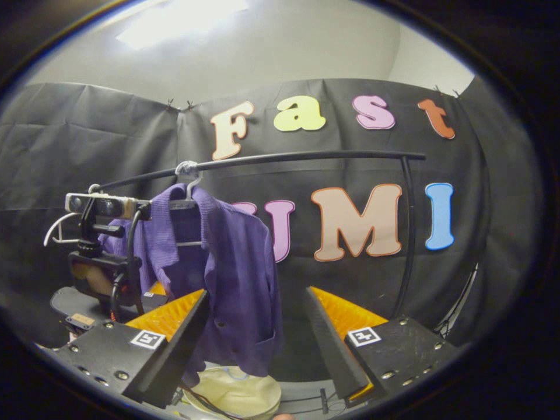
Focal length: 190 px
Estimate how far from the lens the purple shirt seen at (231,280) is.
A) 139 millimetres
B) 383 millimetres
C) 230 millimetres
B) 383 millimetres
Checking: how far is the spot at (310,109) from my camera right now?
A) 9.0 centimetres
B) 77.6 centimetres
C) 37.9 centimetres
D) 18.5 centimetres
B) 77.6 centimetres
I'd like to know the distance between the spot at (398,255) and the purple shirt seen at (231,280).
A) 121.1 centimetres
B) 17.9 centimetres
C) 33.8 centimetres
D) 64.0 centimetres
D) 64.0 centimetres
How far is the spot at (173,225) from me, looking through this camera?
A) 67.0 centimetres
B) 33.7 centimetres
B) 33.7 centimetres
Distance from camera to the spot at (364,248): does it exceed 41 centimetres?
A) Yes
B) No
A) Yes
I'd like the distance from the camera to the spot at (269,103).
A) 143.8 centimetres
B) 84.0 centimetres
B) 84.0 centimetres
